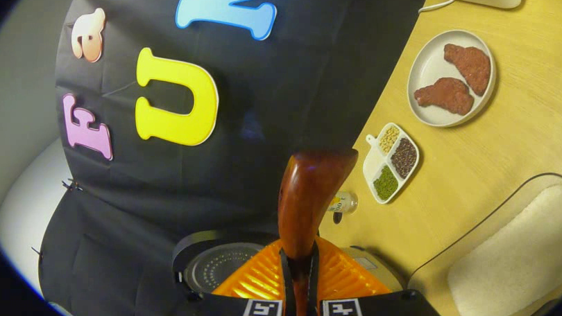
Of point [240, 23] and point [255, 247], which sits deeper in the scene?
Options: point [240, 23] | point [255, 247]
point [240, 23]
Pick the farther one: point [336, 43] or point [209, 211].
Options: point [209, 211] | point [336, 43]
point [209, 211]
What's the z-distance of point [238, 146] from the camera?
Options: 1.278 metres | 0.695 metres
0.695 metres
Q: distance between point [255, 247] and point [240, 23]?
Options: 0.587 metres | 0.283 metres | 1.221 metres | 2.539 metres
0.587 metres
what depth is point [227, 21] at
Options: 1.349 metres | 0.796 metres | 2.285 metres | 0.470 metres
0.470 metres
